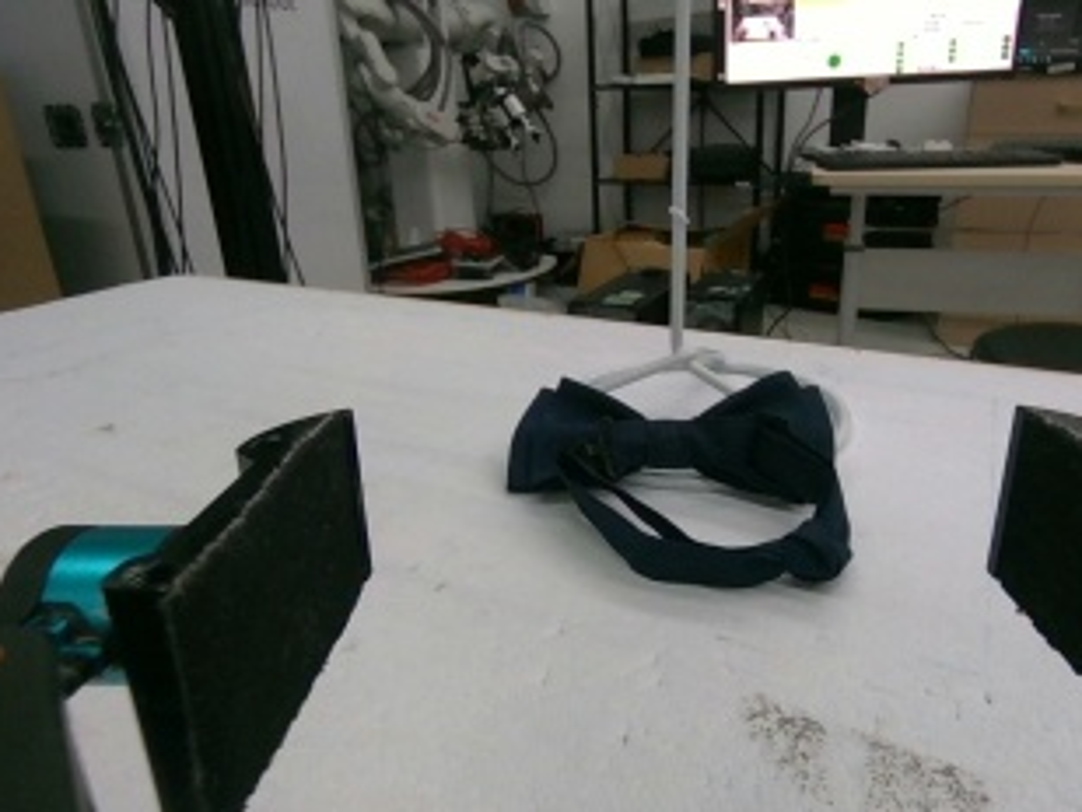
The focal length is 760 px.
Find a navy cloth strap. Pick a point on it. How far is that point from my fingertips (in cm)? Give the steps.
Where the fingertips would meet: at (657, 477), depth ≈ 11.2 cm
Navy cloth strap: at (754, 442), depth ≈ 26.4 cm
Ahead = object depth - fingertip depth = 26.4 - 11.2 = 15.2 cm
Right of the fingertips ≈ 4.6 cm
Down from the fingertips ≈ -0.1 cm
Straight-line distance = √(ahead² + right² + down²) = √(15.2² + 4.6² + (-0.1)²) = 15.9 cm
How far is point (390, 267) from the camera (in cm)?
298.5
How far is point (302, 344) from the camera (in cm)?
46.4
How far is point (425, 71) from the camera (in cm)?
288.0
